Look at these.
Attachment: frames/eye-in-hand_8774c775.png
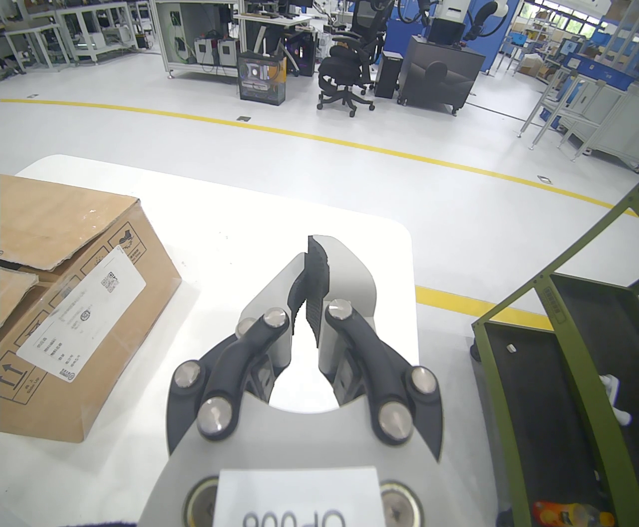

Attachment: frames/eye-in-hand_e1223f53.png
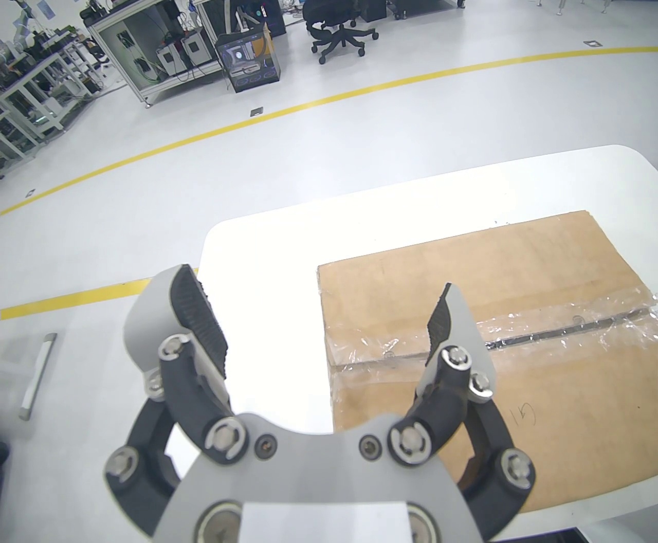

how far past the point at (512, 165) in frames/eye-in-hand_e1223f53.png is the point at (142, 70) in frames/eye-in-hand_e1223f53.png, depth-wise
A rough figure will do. Relative to the point at (512, 165) in frames/eye-in-hand_e1223f53.png, the point at (142, 70) in frames/eye-in-hand_e1223f53.png is further back by 195 cm.
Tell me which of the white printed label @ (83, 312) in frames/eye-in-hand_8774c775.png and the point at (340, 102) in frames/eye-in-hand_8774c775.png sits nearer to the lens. Of the white printed label @ (83, 312) in frames/eye-in-hand_8774c775.png and the point at (340, 102) in frames/eye-in-hand_8774c775.png, nearest the camera position is the white printed label @ (83, 312) in frames/eye-in-hand_8774c775.png.
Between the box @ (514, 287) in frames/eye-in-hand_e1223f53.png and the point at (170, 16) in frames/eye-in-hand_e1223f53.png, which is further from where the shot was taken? For the point at (170, 16) in frames/eye-in-hand_e1223f53.png versus the box @ (514, 287) in frames/eye-in-hand_e1223f53.png, the deeper object is the point at (170, 16) in frames/eye-in-hand_e1223f53.png.
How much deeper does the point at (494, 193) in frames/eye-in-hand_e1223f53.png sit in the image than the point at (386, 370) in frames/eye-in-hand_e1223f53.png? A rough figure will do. With the point at (386, 370) in frames/eye-in-hand_e1223f53.png set to zero depth, the point at (494, 193) in frames/eye-in-hand_e1223f53.png sits at 26 cm.
